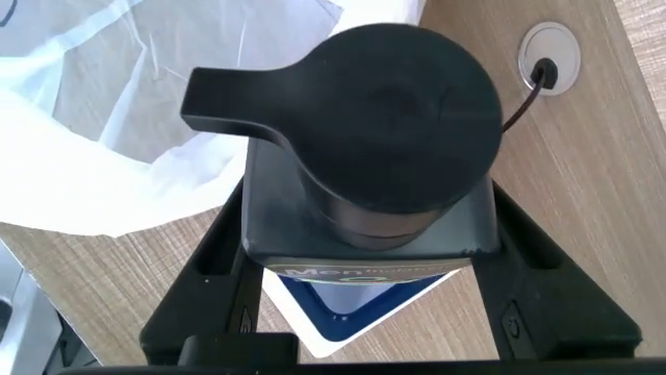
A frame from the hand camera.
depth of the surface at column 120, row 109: 21.0 cm
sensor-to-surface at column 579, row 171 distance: 28.9 cm
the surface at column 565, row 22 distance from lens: 27.8 cm
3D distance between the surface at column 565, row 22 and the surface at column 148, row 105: 32.7 cm
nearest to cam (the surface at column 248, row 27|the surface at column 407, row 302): the surface at column 407, row 302
